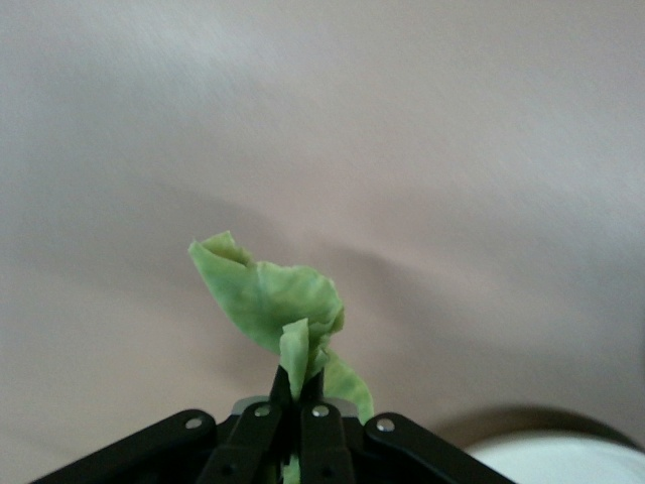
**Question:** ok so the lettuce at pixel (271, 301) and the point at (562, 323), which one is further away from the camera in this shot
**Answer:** The point at (562, 323).

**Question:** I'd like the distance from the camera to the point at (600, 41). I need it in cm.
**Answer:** 18.7 centimeters.

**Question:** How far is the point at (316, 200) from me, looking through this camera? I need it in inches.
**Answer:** 8.9 inches.

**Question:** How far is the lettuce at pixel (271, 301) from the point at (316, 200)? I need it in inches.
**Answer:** 3.6 inches.

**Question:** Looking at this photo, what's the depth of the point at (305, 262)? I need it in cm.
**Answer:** 23.6 centimeters.

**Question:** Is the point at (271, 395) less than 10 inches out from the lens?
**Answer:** Yep.

